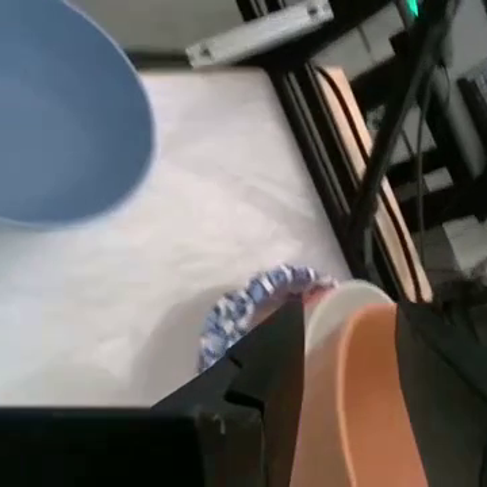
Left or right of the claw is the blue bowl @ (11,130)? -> left
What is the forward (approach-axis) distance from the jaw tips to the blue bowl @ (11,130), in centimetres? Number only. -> 19.6
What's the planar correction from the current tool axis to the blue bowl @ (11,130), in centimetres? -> left: 20.4 / up: 2.7
